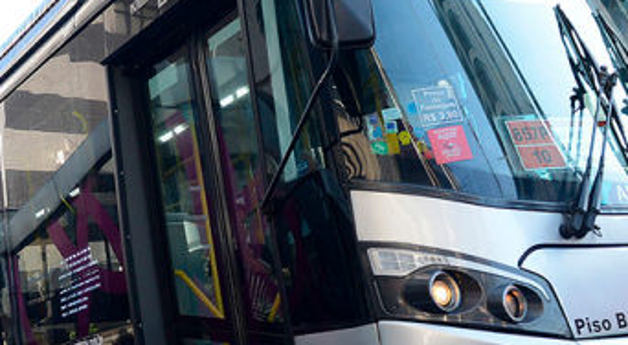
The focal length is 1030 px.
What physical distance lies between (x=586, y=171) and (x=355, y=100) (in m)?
0.98

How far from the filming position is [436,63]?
399 centimetres

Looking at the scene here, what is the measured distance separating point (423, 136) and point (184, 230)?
156 centimetres

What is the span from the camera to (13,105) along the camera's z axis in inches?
249

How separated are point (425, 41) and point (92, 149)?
6.88 ft

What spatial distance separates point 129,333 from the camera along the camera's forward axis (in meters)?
4.98

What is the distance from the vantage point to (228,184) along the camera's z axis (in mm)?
4636

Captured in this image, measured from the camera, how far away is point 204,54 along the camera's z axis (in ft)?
15.6

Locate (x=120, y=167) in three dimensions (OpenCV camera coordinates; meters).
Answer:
(-0.96, -0.02, 5.08)

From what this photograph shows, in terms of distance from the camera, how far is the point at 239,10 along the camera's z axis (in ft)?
13.9

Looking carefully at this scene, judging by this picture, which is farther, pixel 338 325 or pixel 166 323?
pixel 166 323

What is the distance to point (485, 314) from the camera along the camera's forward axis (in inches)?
143

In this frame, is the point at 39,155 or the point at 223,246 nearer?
the point at 223,246

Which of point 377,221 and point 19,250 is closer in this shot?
point 377,221

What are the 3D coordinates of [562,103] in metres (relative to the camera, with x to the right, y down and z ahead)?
(1.01, -0.28, 4.21)

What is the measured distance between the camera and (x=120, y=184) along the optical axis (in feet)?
16.7

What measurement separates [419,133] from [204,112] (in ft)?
4.31

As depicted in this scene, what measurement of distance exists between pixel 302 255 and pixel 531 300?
86 centimetres

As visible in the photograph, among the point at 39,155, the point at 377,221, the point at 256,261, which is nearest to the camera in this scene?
the point at 377,221

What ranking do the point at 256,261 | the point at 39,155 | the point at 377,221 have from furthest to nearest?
the point at 39,155 → the point at 256,261 → the point at 377,221

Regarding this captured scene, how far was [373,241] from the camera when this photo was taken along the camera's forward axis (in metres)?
3.65

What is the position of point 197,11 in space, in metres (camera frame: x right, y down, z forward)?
(-0.53, -0.73, 4.76)

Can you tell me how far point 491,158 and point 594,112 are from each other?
2.08 ft
